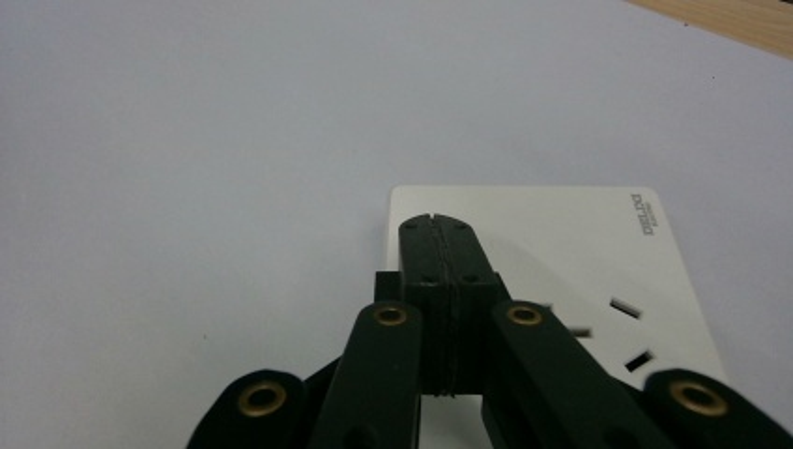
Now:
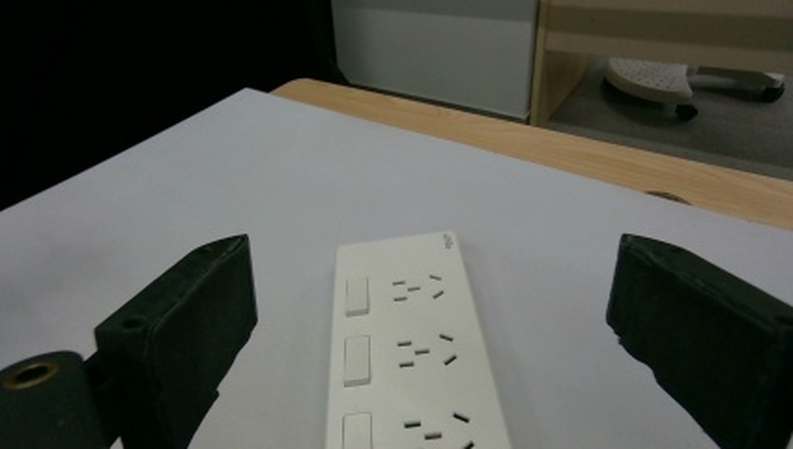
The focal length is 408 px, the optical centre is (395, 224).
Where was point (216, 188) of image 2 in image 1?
[174, 28]
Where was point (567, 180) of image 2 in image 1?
out of view
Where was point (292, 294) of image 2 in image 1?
[289, 267]
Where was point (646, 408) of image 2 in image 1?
out of view
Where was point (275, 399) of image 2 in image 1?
out of view
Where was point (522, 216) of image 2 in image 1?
[757, 162]
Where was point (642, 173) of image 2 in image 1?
out of view
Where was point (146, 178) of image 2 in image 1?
out of view
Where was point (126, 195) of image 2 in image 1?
[23, 21]
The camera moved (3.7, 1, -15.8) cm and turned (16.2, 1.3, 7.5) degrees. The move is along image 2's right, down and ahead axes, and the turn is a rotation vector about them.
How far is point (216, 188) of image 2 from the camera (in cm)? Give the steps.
Same point in image 1: (174, 28)
Lens distortion: small
Without the rotation = (174, 28) rotated by (-16.2, -1.3, -7.5) degrees = (165, 182)
Shift in x = 165 - 216 = -51 px
Pixels from centre = 165 - 395 = -230 px
Depth = (focal length * move right - pixels from centre * move ahead) / shift = (408 * 3.7 - (-230) * (-15.8)) / (-51) = (1509.6 - 3634) / (-51) = -2124.4 / (-51) = 41.7 cm
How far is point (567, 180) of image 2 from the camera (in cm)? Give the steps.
Same point in image 1: out of view, so can't triangulate
Depth: about 35.1 cm
